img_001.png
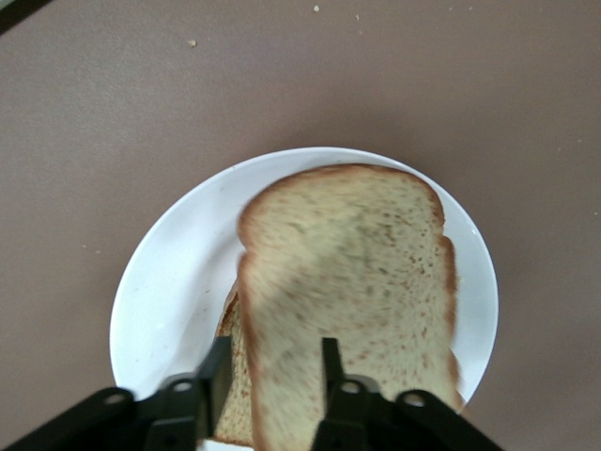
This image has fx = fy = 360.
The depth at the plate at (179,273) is 199 millimetres.
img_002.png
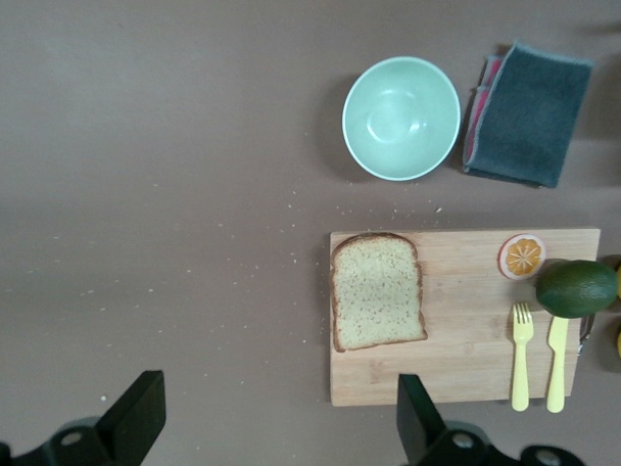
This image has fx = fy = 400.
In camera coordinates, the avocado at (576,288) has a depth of 428 millimetres.
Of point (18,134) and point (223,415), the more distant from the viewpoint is point (223,415).
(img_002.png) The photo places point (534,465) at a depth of 93 millimetres.
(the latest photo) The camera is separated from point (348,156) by 458 millimetres.
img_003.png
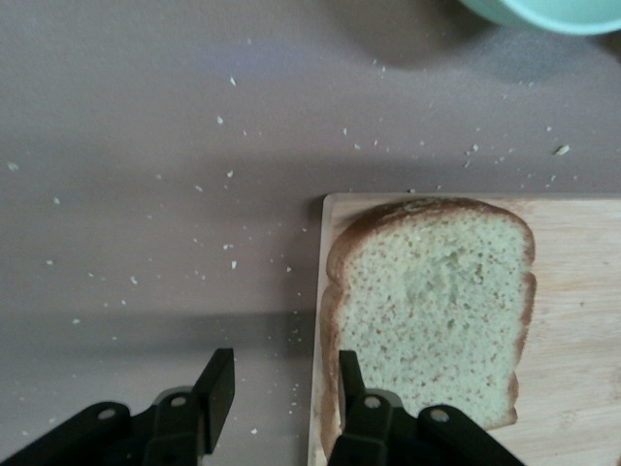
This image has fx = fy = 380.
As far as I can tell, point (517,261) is 181 millimetres from the camera.
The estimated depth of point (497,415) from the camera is 214 millimetres.
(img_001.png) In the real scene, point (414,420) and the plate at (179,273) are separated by 143 millimetres, point to point.
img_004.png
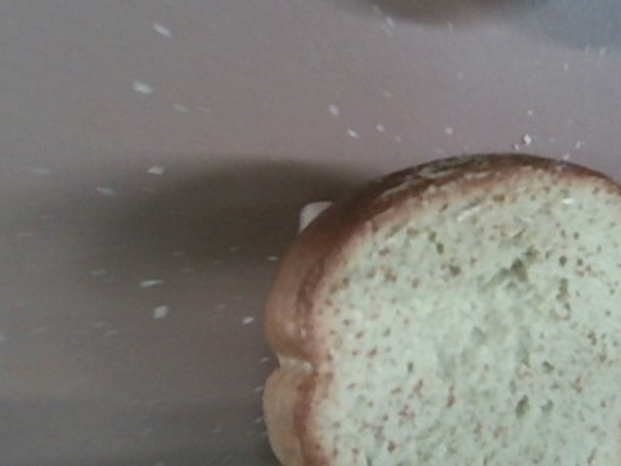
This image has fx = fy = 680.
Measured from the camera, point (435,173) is 145 millimetres away.
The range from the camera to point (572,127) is 233 millimetres.
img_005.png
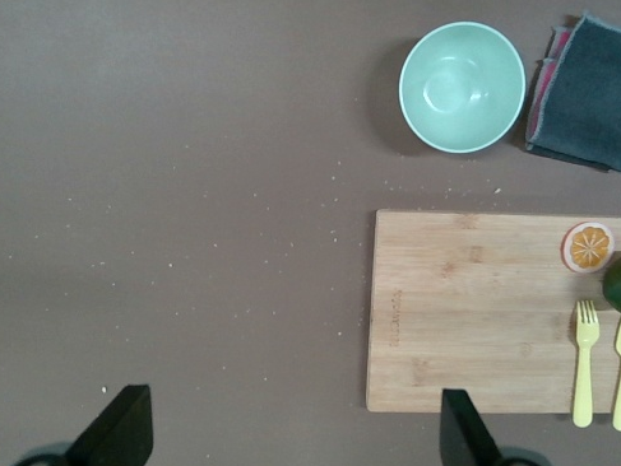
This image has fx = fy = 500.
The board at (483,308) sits 541 millimetres from the camera.
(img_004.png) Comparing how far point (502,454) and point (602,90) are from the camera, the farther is point (602,90).
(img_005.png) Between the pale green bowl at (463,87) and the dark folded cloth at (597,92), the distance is 138 millimetres.
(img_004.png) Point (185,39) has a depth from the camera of 202 millimetres.
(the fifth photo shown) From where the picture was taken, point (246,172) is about 526 millimetres away.
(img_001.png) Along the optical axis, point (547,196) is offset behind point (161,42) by 57 millimetres.
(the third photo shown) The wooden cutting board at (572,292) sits 218 millimetres from the camera.
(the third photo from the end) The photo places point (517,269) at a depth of 183 millimetres.
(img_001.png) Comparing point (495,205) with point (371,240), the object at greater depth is point (495,205).
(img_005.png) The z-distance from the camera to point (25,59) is 504 millimetres.
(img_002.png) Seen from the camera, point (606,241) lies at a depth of 490 millimetres.
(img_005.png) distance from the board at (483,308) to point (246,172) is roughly 300 millimetres
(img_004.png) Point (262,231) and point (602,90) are 128 millimetres apart.
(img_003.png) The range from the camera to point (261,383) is 213 millimetres.
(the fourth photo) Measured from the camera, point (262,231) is 221 millimetres away.
